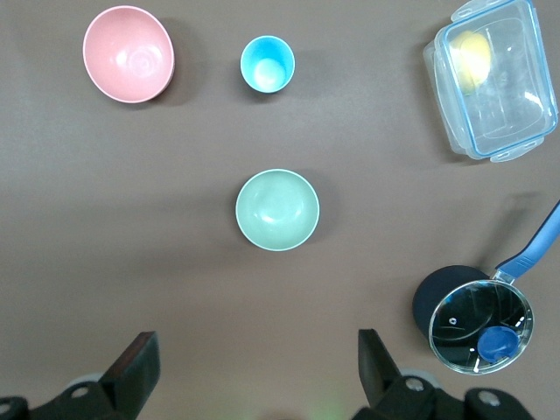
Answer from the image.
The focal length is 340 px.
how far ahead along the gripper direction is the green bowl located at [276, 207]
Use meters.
0.429 m
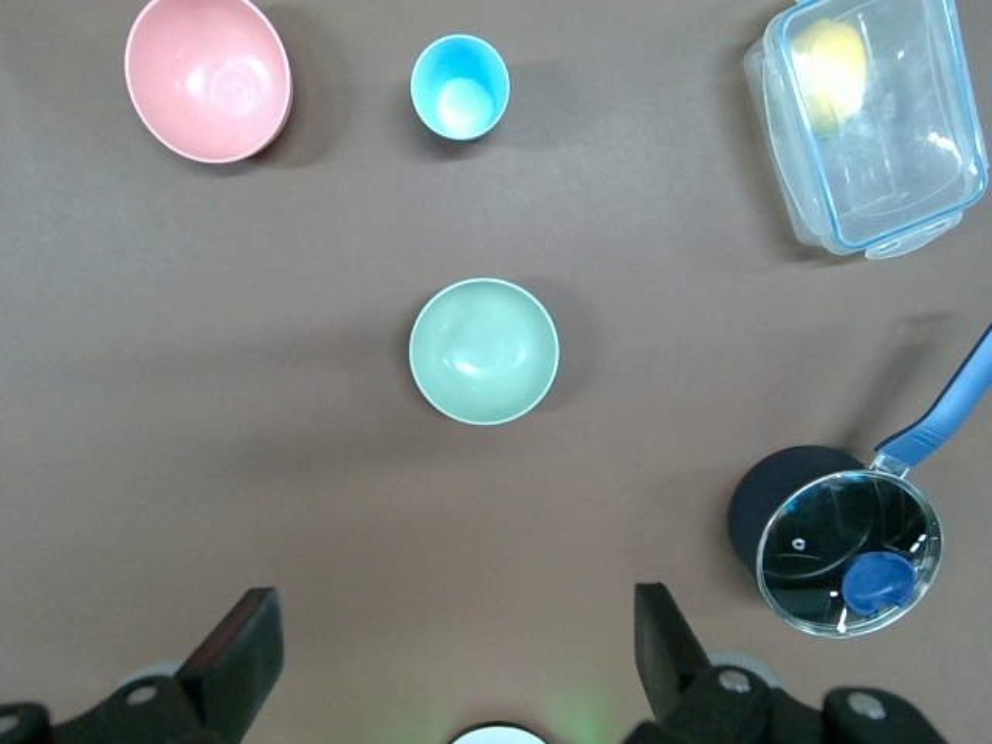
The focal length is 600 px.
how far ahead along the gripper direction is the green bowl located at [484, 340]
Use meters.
0.425 m
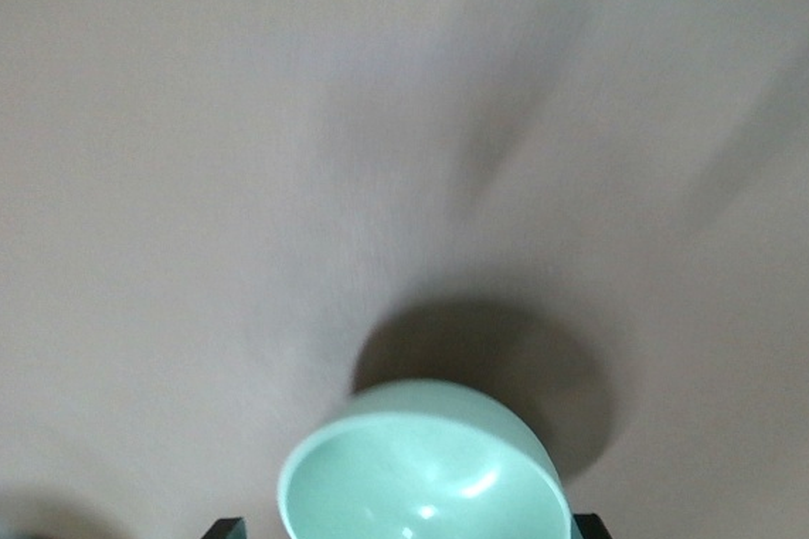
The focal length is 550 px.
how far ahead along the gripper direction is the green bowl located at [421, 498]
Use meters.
0.115 m
